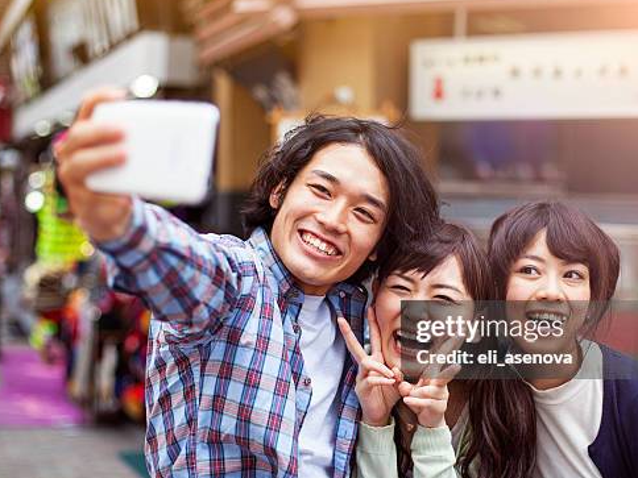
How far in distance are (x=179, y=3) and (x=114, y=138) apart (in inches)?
394

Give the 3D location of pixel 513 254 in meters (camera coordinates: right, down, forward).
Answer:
(0.44, 0.04, 2.16)

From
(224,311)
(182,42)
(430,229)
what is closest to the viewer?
(224,311)

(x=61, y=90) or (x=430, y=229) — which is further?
(x=61, y=90)

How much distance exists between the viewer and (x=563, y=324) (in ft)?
6.91

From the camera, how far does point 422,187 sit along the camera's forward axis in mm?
2136

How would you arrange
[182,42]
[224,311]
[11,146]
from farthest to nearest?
[11,146] > [182,42] > [224,311]

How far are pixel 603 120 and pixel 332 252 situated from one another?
18.6 ft

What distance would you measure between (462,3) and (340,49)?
5.43 feet

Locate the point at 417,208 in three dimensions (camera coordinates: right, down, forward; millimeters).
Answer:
(220, -68, 2116)

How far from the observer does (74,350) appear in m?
9.82

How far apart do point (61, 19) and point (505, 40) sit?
13.0 meters

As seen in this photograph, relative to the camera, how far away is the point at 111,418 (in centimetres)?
877

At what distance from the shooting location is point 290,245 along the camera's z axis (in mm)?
2073

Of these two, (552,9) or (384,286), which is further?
(552,9)

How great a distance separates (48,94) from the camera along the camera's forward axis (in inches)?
734

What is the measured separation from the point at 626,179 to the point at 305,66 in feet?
9.31

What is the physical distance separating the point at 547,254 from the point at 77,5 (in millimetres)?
14871

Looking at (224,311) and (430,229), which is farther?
(430,229)

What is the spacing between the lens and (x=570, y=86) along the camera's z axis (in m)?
6.06

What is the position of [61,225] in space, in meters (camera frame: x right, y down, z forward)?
(-4.01, -0.20, 14.79)

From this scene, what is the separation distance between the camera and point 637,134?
6925mm

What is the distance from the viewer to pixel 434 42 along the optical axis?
263 inches
